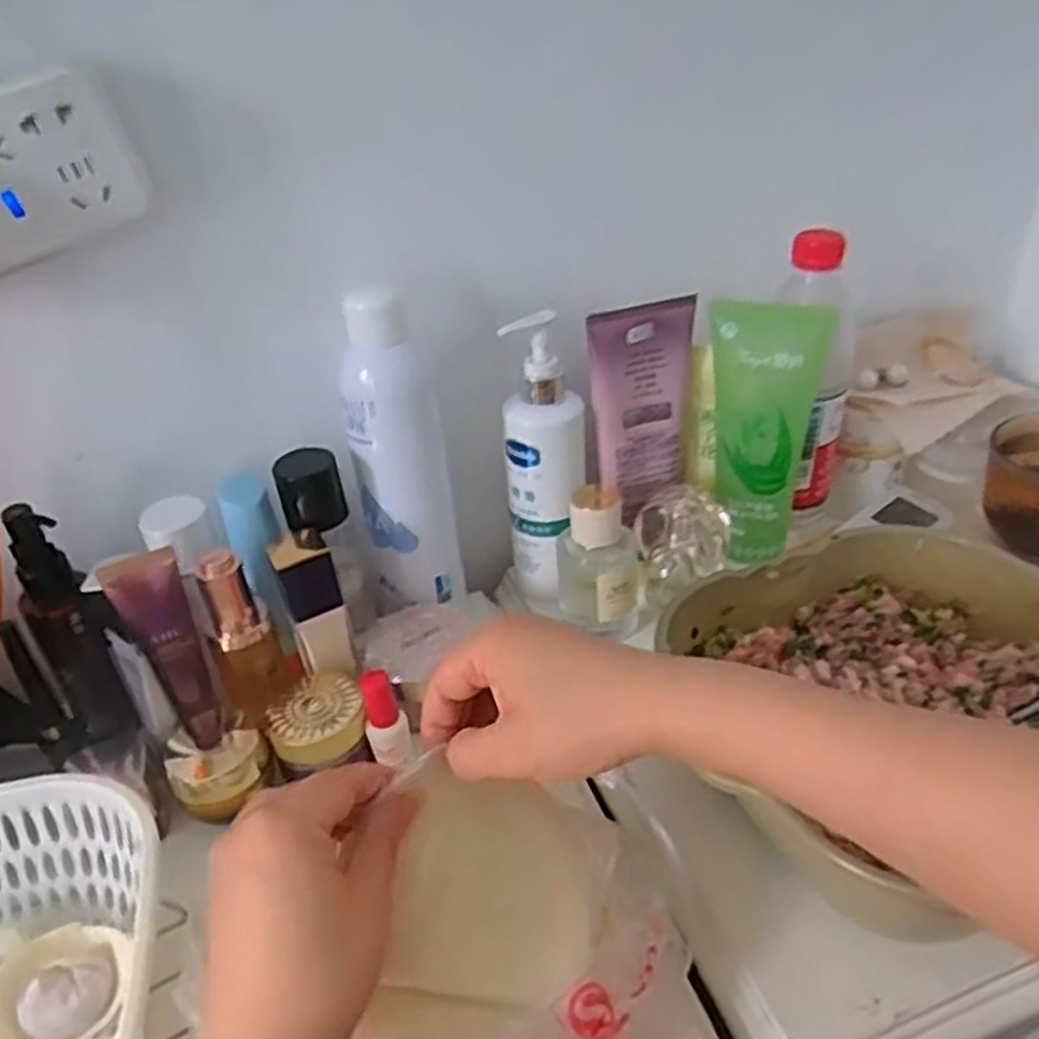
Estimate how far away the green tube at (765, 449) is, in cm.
55.3
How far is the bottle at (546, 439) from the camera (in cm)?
56.3
